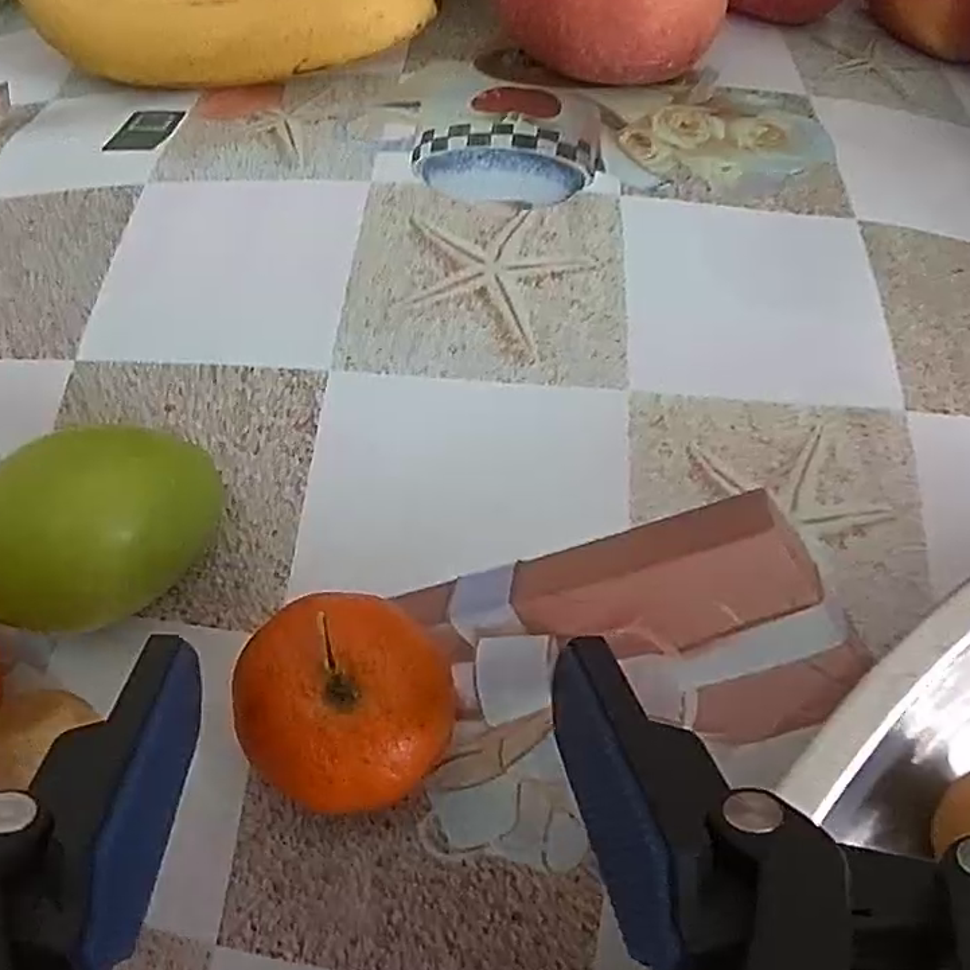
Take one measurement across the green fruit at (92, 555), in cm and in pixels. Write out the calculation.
Actual size ≈ 3.8 cm
Edges: (92, 428), (92, 628)
Size in the image = 628 - 428 = 200 px
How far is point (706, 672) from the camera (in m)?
0.140
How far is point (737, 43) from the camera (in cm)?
23.9
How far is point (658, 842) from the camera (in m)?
0.073
